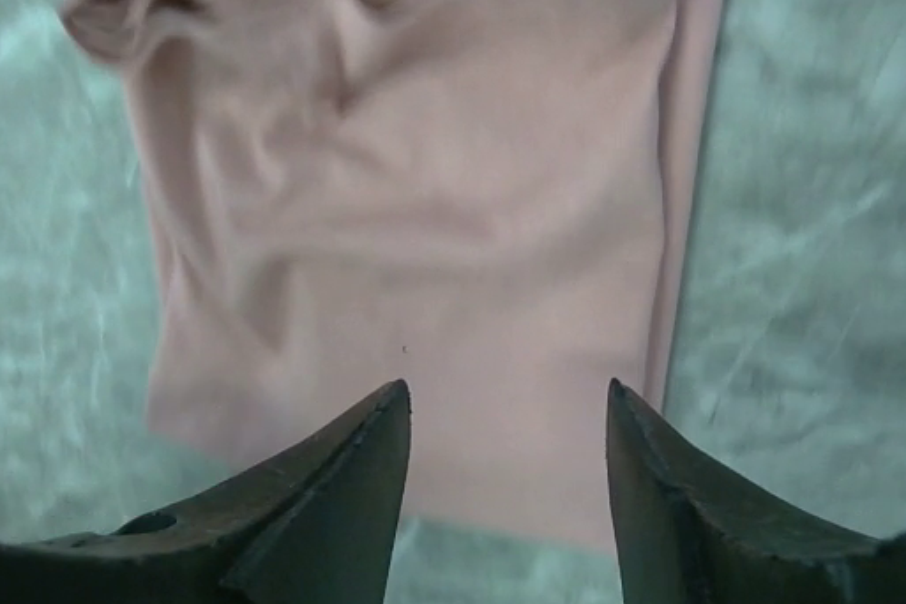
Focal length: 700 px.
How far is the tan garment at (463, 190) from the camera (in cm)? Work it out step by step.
Real span: about 18.1 cm
Edges: (137, 140), (685, 224)
Apparent span = sqrt((685 - 137)^2 + (224 - 140)^2) = 554 px
Distance = focal length * real span / apparent span = 700 * 18.1 / 554 = 22.9 cm
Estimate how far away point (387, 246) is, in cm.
22.9
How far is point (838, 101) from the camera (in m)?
0.196
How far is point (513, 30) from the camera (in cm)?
20.7
